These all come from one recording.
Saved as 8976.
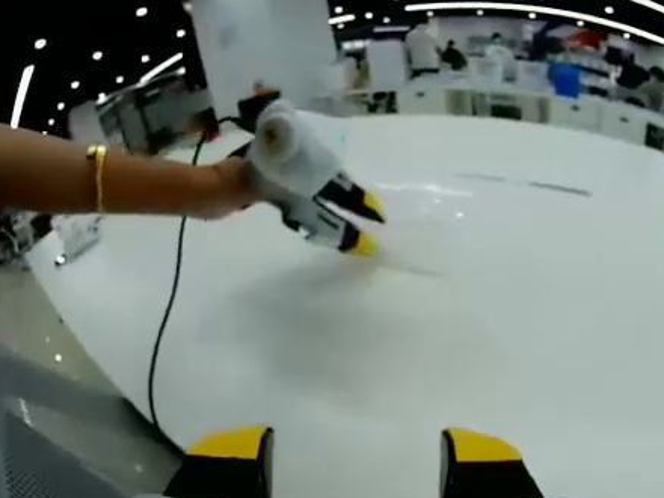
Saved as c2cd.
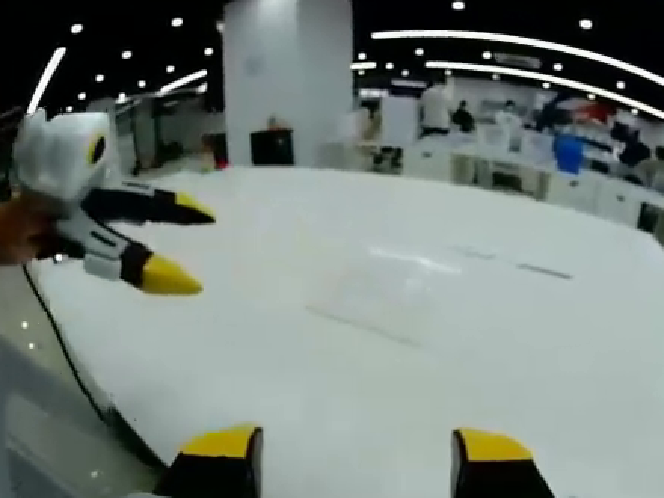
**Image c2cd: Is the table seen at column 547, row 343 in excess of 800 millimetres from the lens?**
no

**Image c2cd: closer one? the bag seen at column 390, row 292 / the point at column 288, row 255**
the bag seen at column 390, row 292

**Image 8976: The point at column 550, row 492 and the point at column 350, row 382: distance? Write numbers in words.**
one hundred seventy-nine millimetres

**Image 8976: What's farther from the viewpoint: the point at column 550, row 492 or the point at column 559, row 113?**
the point at column 559, row 113

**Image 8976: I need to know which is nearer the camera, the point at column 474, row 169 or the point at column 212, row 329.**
the point at column 212, row 329

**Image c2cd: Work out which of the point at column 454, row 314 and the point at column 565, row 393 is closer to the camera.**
the point at column 565, row 393

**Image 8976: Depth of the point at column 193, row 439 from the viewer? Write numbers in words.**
two hundred thirteen millimetres

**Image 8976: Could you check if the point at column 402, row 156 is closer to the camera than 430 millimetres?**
no

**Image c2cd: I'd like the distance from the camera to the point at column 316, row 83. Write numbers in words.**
two thousand six hundred sixty-seven millimetres

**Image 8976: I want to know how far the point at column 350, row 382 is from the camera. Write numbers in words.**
two hundred forty-two millimetres

